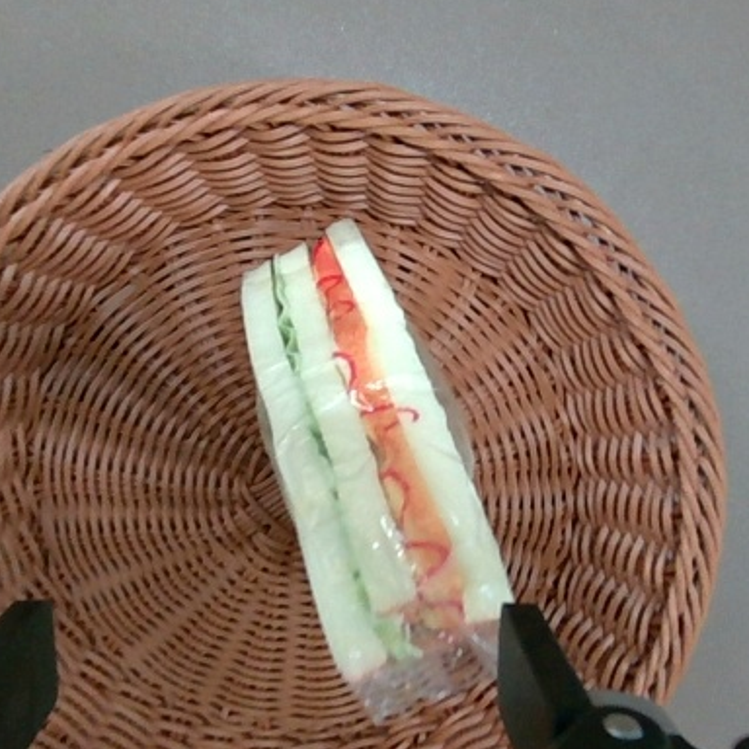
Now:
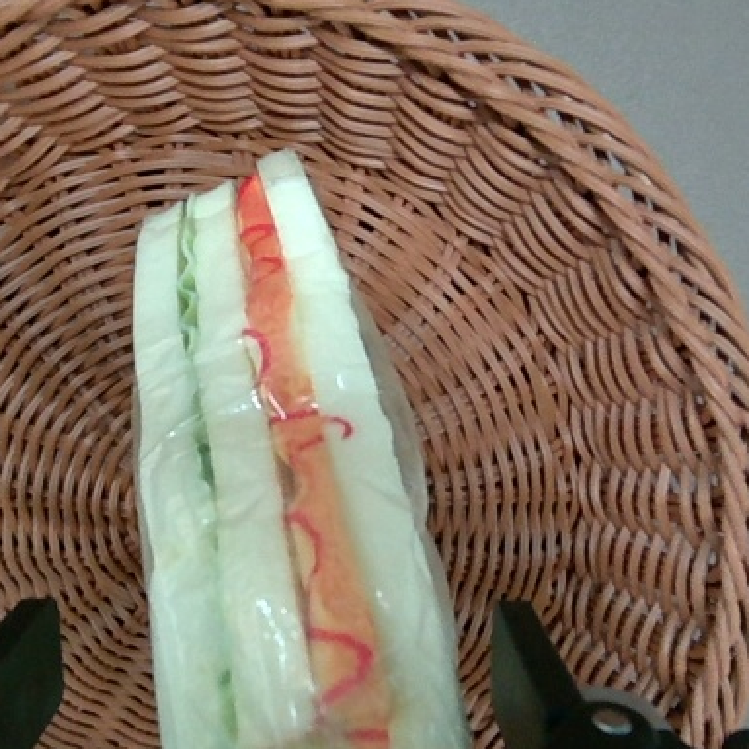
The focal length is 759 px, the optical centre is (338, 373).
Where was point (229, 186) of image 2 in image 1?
[304, 247]
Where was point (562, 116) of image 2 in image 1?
[546, 189]
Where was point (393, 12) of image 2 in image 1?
[422, 125]
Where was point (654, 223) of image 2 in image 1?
[615, 259]
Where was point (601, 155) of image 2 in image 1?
[575, 214]
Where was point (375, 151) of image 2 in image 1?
[408, 214]
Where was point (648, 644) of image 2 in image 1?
[635, 567]
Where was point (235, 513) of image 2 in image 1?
[351, 473]
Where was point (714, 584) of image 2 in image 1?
[678, 515]
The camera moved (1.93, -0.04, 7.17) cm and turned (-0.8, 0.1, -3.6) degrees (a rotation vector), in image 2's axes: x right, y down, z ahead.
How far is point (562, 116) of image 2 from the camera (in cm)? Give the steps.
Match in image 1: (546, 189)
Lens distortion: small
Corrected for the turn = (546, 189) rotated by (0.8, -0.1, 3.6) degrees = (557, 191)
Disparity in y = 191 - 116 = 75 px
Pixels from centre = 191 - 373 = -182 px
Depth = (focal length * move down - pixels from centre * move ahead) / disparity = (759 * (-0.04) - (-182) * 7.17) / 75 = (-30.36 - (-1304.94)) / 75 = 1274.58 / 75 = 17.0 cm
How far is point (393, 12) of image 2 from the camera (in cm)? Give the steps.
Match in image 1: (422, 125)
Lens distortion: small
Corrected for the turn = (422, 125) rotated by (0.8, -0.1, 3.6) degrees = (437, 119)
Disparity in y = 119 - 12 = 107 px
Pixels from centre = 119 - 373 = -254 px
Depth = (focal length * move down - pixels from centre * move ahead) / disparity = (759 * (-0.04) - (-254) * 7.17) / 107 = (-30.36 - (-1821.18)) / 107 = 1790.82 / 107 = 16.7 cm
